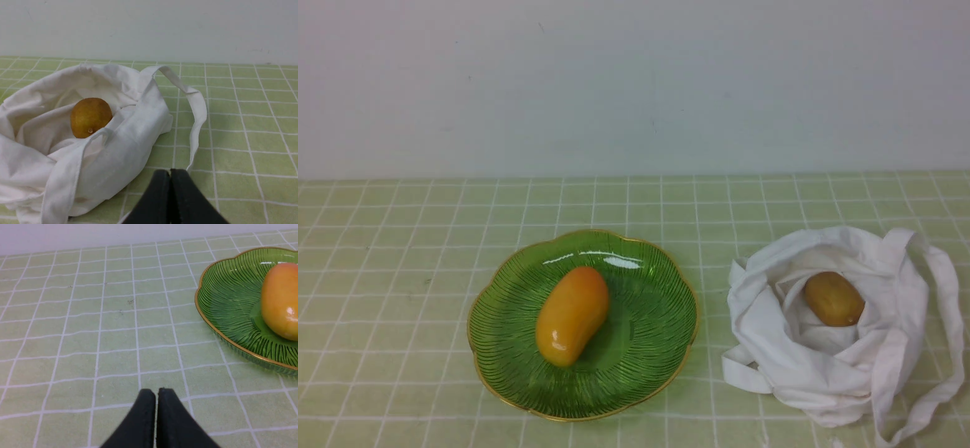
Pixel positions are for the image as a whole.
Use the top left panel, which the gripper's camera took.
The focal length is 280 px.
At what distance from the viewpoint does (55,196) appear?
0.229 m

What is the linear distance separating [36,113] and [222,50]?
402mm

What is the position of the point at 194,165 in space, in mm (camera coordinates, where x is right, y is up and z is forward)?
(58, -67, 355)

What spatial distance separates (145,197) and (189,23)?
0.516m

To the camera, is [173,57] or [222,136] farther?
[173,57]

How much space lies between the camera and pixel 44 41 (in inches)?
23.75

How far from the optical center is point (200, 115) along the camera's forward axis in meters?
0.383

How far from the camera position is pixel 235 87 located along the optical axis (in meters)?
0.518

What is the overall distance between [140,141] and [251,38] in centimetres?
40.0

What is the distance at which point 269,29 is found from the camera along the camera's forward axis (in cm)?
55.6

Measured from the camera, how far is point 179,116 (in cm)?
44.1

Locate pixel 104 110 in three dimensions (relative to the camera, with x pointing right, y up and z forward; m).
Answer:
(-0.055, 0.001, 0.343)

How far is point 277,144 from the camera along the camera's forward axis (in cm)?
39.1

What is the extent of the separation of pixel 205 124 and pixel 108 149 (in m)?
0.213

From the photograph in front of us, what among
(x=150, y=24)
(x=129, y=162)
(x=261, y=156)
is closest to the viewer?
(x=129, y=162)

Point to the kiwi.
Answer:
(90, 117)

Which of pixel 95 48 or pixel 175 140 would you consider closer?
pixel 175 140

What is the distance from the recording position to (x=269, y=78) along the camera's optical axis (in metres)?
0.550
